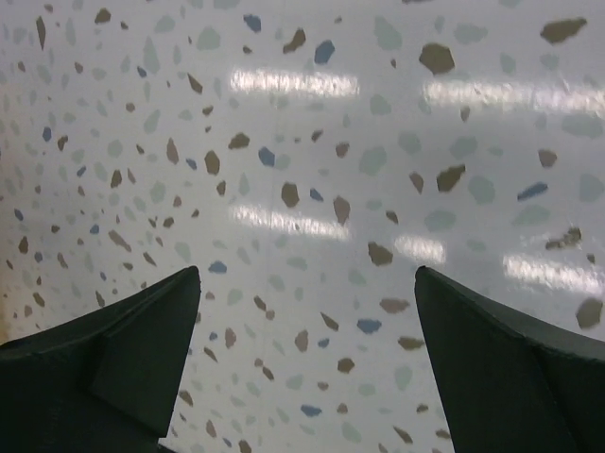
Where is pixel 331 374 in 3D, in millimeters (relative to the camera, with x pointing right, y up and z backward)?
(17, -115, -300)

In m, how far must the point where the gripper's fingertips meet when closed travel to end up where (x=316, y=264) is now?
0.131

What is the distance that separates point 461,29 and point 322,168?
11.6 centimetres

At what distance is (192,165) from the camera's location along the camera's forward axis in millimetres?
302

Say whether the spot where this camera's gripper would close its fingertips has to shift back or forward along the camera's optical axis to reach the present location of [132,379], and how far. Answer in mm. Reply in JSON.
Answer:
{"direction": "back", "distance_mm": 55}

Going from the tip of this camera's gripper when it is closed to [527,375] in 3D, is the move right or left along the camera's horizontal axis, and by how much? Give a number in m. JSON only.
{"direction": "right", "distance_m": 0.045}

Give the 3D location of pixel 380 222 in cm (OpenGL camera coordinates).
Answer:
(4.8, 0.7, -25.3)

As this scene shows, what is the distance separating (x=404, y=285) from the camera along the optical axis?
0.258 meters

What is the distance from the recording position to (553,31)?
0.629ft

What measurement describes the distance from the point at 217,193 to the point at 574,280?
25.1 cm

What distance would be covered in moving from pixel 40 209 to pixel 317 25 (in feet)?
1.149

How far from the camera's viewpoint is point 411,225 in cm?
24.5

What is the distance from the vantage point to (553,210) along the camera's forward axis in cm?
21.2

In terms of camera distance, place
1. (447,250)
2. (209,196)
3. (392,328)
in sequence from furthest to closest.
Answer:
(209,196), (392,328), (447,250)

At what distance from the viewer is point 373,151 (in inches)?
9.56

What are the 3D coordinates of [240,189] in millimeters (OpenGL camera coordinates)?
(-54, 34, -289)

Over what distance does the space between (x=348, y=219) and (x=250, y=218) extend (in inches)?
3.16

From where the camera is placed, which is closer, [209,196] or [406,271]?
[406,271]

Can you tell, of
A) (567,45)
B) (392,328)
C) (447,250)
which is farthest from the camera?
(392,328)

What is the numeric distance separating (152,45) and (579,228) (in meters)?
0.322

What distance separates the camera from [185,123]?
0.294 meters

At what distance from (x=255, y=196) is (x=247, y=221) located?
0.022 meters

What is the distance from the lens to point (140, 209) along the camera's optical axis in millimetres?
337

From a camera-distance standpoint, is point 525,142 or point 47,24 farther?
point 47,24

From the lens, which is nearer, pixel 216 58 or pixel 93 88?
pixel 216 58

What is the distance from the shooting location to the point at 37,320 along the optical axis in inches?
17.67

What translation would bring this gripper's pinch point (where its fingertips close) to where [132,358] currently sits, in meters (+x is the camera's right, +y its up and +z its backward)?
(-0.044, -0.014, 0.055)
